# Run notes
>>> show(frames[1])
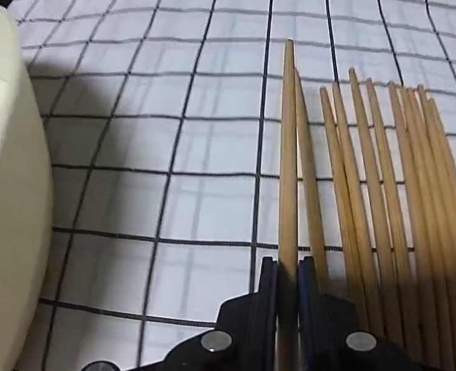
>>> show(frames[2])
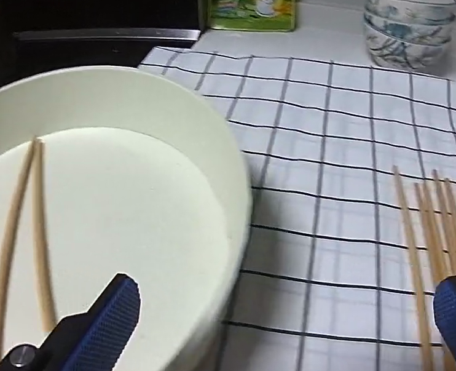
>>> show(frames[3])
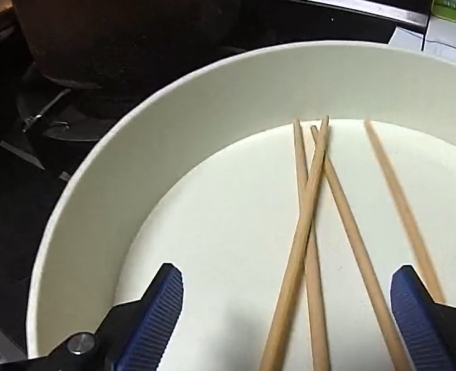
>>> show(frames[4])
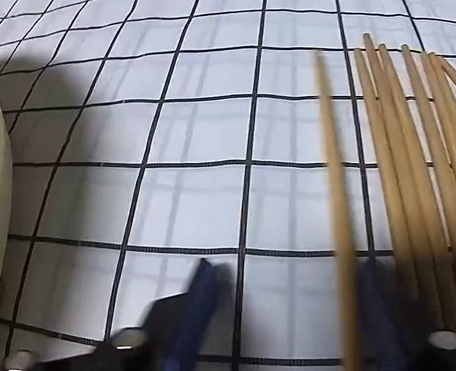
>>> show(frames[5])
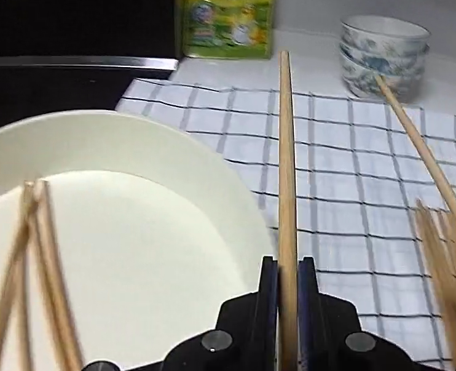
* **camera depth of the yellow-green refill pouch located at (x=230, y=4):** 49.8 centimeters.
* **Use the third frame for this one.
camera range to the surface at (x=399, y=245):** 18.7 centimeters.
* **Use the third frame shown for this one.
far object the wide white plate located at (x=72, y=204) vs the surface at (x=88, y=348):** The wide white plate located at (x=72, y=204).
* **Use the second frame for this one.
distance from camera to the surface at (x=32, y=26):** 56.6 centimeters.
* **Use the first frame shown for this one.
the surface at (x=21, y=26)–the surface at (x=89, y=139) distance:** 18.1 centimeters.
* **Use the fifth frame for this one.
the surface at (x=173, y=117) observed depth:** 41.9 centimeters.
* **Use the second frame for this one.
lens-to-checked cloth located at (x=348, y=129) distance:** 35.0 centimeters.
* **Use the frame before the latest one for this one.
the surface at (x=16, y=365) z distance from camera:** 7.1 centimeters.
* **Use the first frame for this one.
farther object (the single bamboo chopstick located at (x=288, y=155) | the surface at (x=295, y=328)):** The single bamboo chopstick located at (x=288, y=155).
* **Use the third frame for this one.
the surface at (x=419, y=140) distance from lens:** 23.1 centimeters.
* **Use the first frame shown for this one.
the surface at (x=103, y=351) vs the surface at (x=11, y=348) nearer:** The surface at (x=11, y=348).
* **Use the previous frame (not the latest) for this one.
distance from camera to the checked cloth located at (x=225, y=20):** 21.7 centimeters.
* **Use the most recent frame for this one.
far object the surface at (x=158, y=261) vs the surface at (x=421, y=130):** The surface at (x=421, y=130).
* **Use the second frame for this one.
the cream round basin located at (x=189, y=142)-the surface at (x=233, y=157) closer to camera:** The surface at (x=233, y=157).
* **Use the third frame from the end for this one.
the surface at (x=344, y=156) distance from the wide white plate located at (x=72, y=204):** 16.2 centimeters.
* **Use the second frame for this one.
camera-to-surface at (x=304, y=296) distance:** 23.5 centimeters.
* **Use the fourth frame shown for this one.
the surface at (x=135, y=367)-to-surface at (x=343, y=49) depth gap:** 11.4 centimeters.
